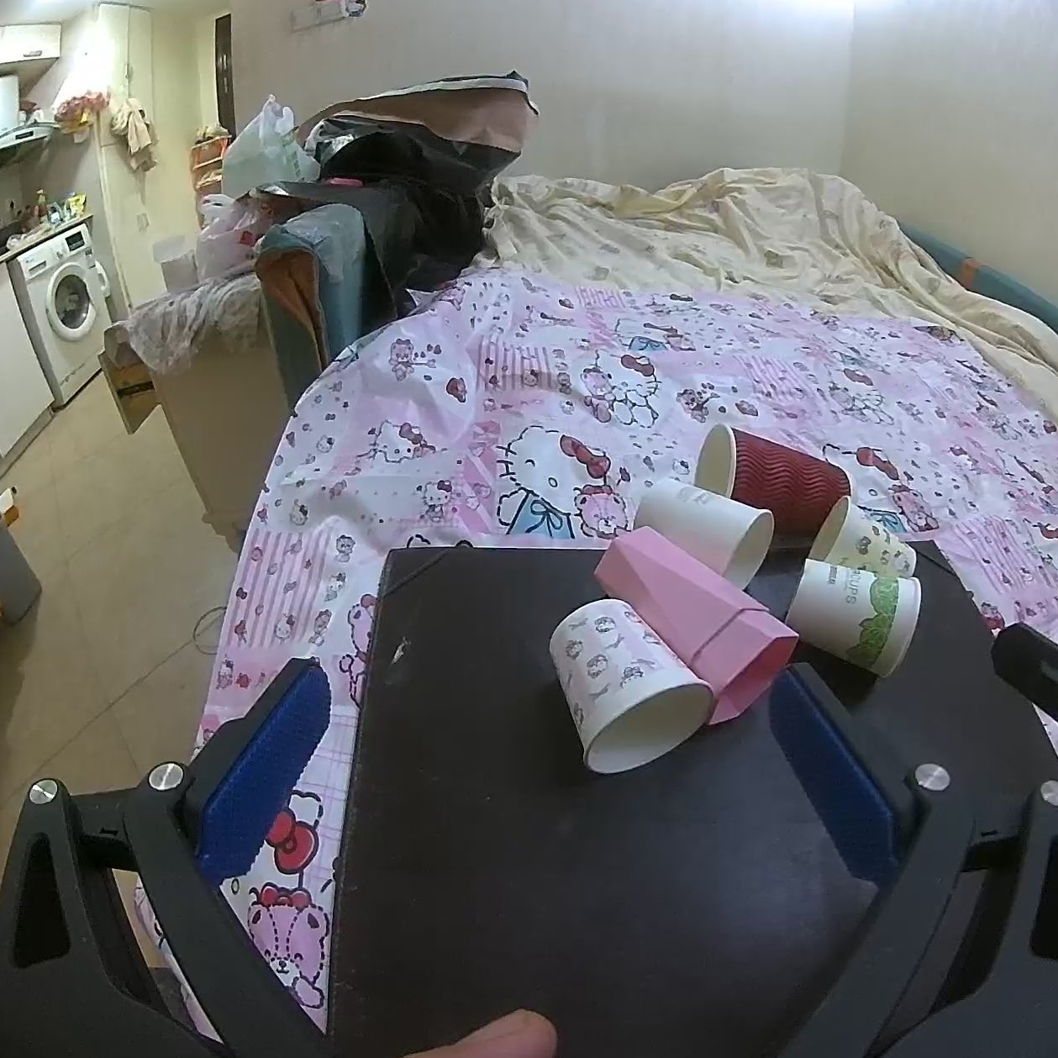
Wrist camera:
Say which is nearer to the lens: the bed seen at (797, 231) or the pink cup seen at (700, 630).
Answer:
It's the pink cup.
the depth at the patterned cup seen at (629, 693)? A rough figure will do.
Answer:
Looks like 22 cm.
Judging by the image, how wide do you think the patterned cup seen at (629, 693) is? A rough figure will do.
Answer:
About 6 cm across.
